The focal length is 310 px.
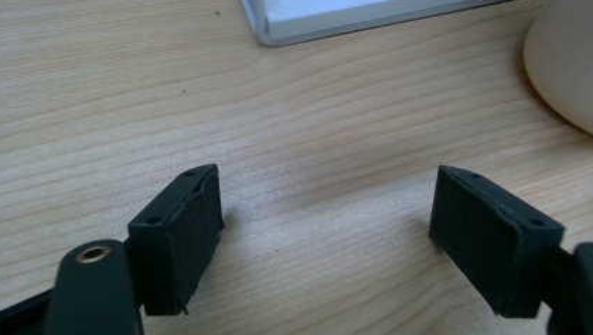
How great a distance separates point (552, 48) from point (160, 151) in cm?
16.0

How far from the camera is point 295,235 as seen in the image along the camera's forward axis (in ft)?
0.341

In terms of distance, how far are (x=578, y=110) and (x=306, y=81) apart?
108mm

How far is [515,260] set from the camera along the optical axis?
0.063 meters

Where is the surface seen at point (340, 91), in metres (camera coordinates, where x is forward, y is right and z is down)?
(0.135, 0.019, -0.034)

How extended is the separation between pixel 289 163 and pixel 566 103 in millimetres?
112

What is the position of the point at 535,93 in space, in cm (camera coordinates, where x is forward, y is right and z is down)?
(13.4, 10.5, -3.2)

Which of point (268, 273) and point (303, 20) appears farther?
point (303, 20)

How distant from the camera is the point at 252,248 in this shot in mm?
102

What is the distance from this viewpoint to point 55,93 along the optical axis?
0.134 m

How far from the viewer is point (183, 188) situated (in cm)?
7.6

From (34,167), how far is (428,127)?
155mm

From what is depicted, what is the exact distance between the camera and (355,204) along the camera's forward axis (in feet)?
0.359

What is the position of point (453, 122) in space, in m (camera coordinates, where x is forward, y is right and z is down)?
(0.127, 0.065, -0.019)

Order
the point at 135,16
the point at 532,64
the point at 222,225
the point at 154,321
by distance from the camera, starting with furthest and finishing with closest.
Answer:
1. the point at 135,16
2. the point at 532,64
3. the point at 222,225
4. the point at 154,321

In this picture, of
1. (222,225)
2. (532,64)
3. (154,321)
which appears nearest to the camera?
(154,321)

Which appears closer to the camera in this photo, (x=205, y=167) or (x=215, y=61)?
(x=205, y=167)

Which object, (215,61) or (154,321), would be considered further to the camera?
(215,61)

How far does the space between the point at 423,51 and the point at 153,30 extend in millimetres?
135

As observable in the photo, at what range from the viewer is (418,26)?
0.511ft

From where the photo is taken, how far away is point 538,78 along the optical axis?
0.128 metres

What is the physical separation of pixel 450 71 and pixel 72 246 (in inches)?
6.56

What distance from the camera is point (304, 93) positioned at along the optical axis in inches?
5.27
